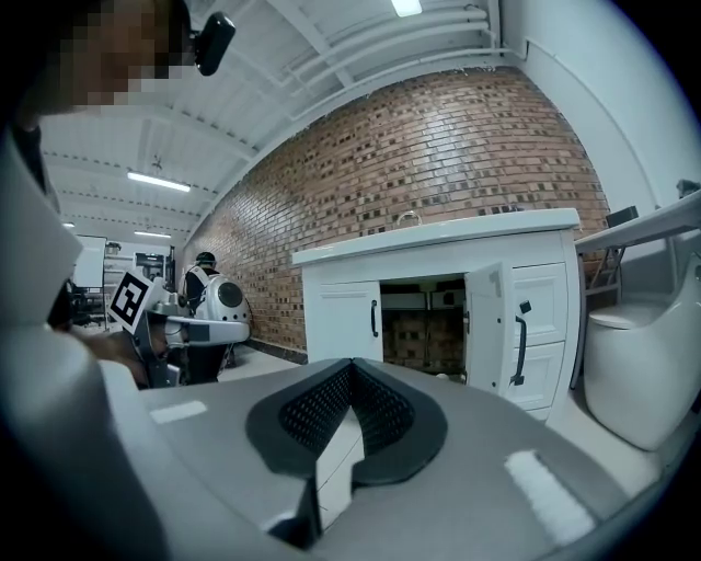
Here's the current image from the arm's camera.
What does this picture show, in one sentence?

It shows a wide-angle view from a gripper facing a white cabinet with an open door in front of a brick wall in an indoor workspace.

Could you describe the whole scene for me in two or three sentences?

A dark gripper with perforated fingers points toward a white cabinet with a pale countertop, set against a brick wall, and one of the cabinet's doors stands open. On the left there is a person whose face is blurred out, a black-and-white square marker, and white robotic-looking equipment farther back. The ceiling is white with exposed pipes and bright strip lights.

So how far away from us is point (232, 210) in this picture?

2.18 meters

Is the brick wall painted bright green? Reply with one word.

No

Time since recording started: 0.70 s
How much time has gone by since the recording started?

0.70 s

